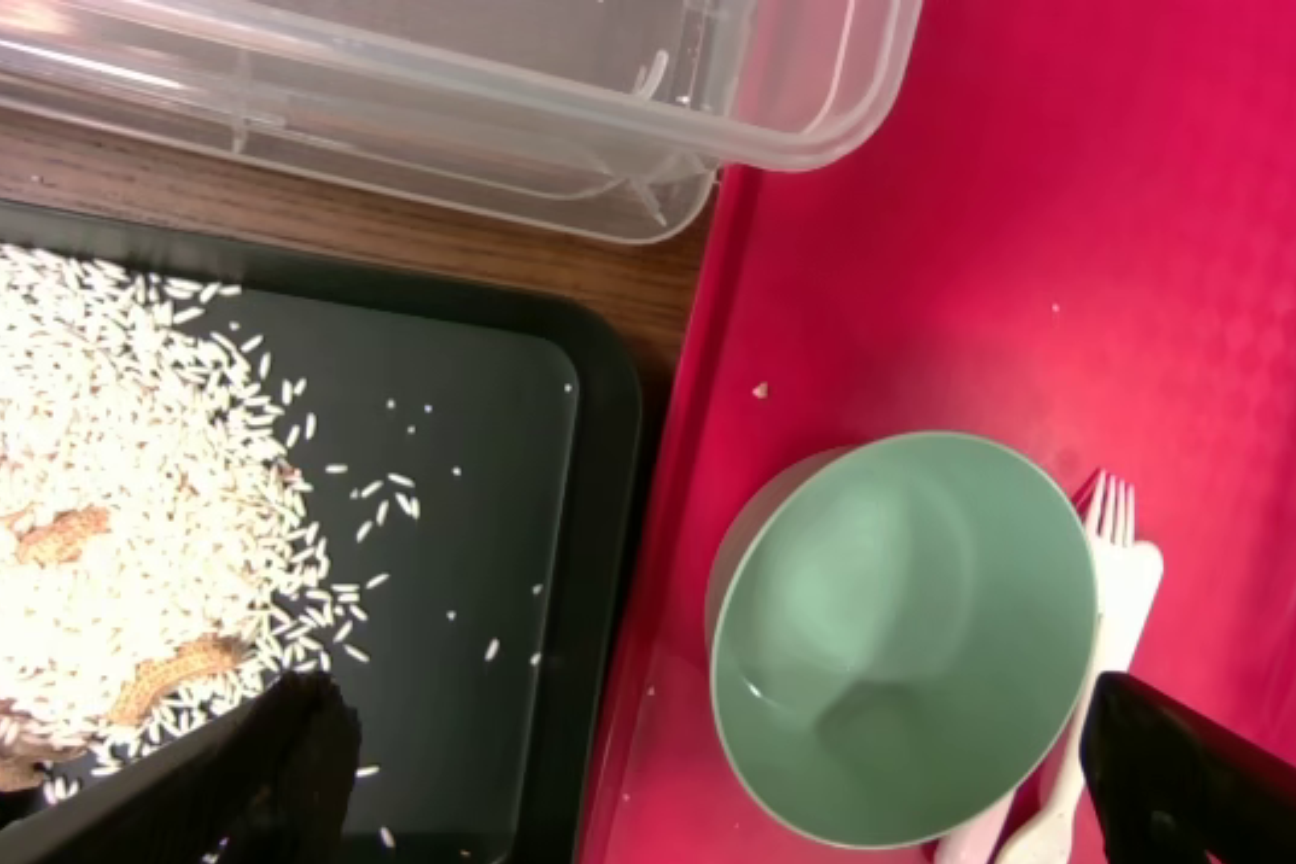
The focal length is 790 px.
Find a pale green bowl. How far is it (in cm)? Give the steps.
Pixel: (903, 616)
Opposite edges: (713, 646), (1092, 633)
Span in the image = sqrt((1092 - 713)^2 + (646 - 633)^2) = 379 px
True span: about 11.7 cm
Depth = focal length * true span / span in the image = 790 * 11.7 / 379 = 24.4 cm
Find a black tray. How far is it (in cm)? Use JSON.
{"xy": [508, 358], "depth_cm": 21.3}
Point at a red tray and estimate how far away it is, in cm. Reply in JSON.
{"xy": [1118, 273], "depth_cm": 26.9}
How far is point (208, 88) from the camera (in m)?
0.180
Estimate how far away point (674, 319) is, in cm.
22.8
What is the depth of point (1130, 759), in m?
0.084
